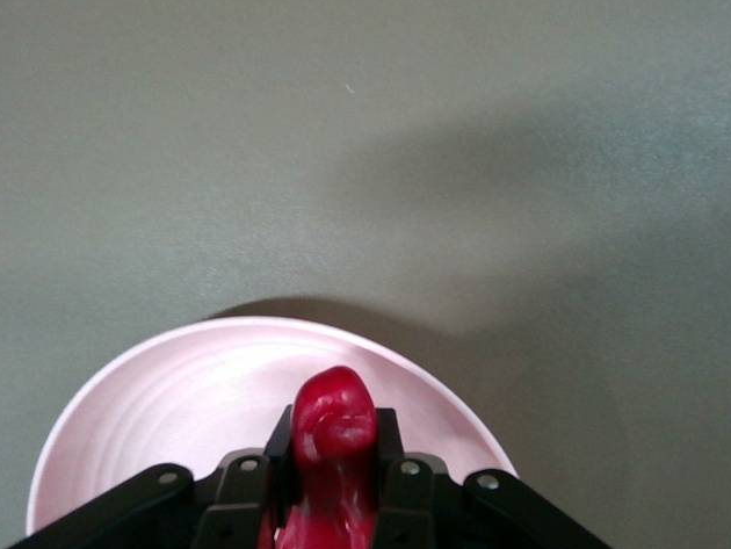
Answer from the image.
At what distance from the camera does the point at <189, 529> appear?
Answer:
about 4.1 inches
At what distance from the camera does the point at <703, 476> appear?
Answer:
about 6.8 inches
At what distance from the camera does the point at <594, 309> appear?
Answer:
about 6.7 inches
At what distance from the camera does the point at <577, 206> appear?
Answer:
about 6.5 inches
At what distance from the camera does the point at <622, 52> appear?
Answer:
about 6.2 inches
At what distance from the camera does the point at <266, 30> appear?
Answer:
about 6.7 inches
